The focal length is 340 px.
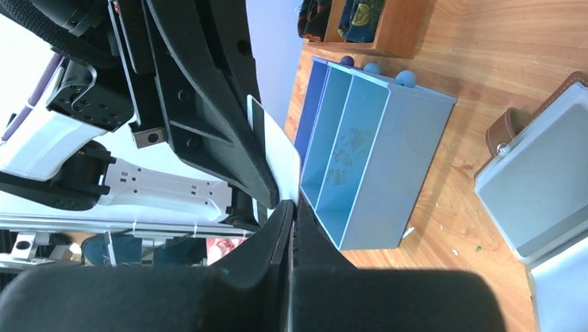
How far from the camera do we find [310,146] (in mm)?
445

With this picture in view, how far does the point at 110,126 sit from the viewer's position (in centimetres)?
30.8

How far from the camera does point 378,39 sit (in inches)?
13.97

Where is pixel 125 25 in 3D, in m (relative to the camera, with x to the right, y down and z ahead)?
(-0.081, -0.068, 0.165)

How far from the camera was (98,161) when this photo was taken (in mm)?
486

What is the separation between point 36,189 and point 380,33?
0.443m

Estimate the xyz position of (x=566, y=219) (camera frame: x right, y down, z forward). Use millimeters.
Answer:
(156, 30, 186)

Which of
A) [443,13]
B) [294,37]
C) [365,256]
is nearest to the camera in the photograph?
[443,13]

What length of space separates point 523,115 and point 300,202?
0.194 m

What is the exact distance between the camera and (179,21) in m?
0.161

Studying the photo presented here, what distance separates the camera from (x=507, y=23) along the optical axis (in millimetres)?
256

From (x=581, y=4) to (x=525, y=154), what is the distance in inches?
3.95

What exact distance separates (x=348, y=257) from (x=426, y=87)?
0.805ft

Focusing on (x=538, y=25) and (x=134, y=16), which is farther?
(x=538, y=25)

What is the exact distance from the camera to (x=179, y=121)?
7.39 inches

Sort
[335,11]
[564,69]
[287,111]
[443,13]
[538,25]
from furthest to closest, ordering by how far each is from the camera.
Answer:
[287,111] → [335,11] → [443,13] → [538,25] → [564,69]

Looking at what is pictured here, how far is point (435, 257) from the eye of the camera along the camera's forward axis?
12.02 inches

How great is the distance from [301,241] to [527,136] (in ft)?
0.640

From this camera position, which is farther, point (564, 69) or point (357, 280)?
point (564, 69)

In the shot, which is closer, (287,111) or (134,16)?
(134,16)

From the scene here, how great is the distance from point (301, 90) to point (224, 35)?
61.3 cm

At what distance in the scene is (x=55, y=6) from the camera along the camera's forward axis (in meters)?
0.205

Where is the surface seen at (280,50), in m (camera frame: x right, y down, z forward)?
(-0.031, -0.279, 0.818)
